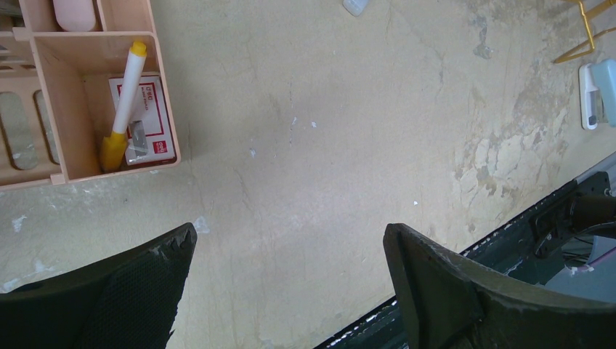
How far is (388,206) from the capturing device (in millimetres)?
375

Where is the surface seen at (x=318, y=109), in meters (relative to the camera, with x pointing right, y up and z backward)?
(0.006, 0.072, -0.332)

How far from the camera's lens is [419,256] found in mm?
116

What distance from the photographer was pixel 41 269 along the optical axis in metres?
0.25

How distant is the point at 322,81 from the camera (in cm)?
33.2

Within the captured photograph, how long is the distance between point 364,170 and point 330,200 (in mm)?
54

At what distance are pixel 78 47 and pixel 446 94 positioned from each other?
380 mm

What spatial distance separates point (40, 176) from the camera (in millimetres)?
241

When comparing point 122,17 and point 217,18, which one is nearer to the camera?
point 122,17

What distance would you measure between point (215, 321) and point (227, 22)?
28.8cm

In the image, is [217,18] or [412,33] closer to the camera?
[217,18]

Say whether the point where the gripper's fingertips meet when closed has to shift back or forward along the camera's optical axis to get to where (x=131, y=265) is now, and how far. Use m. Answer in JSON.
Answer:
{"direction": "back", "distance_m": 0.053}

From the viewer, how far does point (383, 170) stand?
369 millimetres

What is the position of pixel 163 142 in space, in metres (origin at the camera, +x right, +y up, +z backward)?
(-0.125, 0.030, -0.261)

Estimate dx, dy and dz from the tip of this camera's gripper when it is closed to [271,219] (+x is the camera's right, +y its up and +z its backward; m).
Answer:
(-0.035, -0.018, -0.172)

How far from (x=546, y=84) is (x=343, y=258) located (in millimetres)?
419

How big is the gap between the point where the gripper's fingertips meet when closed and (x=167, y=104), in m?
0.12

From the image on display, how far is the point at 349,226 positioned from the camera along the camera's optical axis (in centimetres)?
35.6

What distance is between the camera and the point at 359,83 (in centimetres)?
34.9

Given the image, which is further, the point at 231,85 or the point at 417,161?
the point at 417,161

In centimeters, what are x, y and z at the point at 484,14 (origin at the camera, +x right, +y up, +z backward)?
(23.2, 22.0, -41.7)

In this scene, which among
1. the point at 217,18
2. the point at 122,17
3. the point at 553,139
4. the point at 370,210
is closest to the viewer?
the point at 122,17

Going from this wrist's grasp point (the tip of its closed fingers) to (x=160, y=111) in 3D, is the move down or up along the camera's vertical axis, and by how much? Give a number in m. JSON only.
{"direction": "up", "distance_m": 0.080}

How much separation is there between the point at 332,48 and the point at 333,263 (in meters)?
0.23

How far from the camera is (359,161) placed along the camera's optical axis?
355mm

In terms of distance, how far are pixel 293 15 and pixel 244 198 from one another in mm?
191

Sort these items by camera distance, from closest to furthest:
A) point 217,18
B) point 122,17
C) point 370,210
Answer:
point 122,17
point 217,18
point 370,210
